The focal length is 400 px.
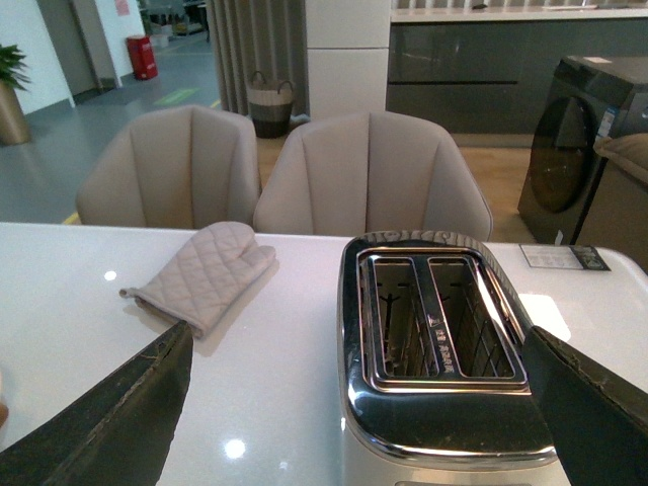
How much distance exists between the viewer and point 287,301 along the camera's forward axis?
25.22 inches

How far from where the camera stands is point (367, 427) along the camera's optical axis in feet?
0.815

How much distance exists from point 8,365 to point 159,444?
60.5 centimetres

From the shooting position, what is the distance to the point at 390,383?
0.272 meters

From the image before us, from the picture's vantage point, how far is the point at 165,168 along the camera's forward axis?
1.009 m

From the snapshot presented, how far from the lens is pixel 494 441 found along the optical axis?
9.27 inches

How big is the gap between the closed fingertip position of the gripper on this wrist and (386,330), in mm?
357

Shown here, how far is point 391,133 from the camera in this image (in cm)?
89.4

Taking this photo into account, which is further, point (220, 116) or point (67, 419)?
point (220, 116)

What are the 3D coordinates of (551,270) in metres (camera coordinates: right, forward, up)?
(0.395, 0.697, -0.040)

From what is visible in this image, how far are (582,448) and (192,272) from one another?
62.8 cm

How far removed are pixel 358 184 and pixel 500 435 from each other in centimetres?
73.8

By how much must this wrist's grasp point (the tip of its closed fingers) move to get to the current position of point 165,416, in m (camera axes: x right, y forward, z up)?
(-0.042, -0.015, -0.013)

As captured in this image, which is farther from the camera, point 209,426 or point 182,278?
point 182,278

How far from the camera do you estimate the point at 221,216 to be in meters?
1.002

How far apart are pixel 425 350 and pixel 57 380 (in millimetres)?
473

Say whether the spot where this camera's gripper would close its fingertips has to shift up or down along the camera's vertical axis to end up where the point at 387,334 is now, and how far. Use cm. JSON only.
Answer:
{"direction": "down", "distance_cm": 7.4}

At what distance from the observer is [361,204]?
3.107 feet

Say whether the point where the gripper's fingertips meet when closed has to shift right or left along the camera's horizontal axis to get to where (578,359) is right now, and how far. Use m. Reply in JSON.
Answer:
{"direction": "right", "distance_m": 0.045}

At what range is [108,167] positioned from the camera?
968 millimetres

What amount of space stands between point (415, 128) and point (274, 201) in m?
0.351

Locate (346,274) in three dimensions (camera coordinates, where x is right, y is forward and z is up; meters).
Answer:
(0.021, 0.379, -0.025)

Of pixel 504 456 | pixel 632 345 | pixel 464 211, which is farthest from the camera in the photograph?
pixel 464 211

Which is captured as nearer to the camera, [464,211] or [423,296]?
[423,296]

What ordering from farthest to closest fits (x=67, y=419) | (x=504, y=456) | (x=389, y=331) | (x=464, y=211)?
(x=464, y=211) > (x=389, y=331) > (x=504, y=456) > (x=67, y=419)

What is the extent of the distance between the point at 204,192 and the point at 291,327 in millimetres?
554

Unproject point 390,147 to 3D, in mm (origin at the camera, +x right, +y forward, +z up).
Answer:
(147, 899, 224)
